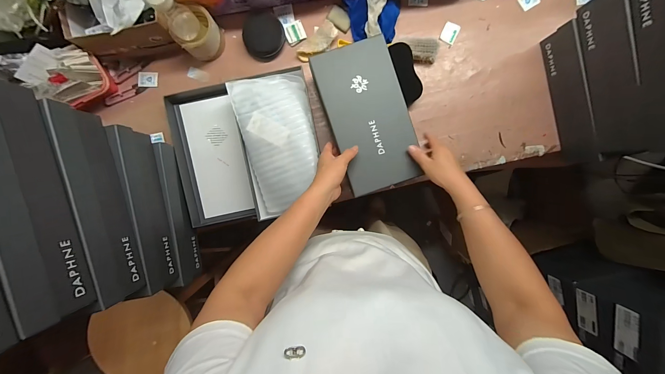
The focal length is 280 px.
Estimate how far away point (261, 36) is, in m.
0.627
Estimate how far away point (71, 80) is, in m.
0.552
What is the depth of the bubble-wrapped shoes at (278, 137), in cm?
59.6
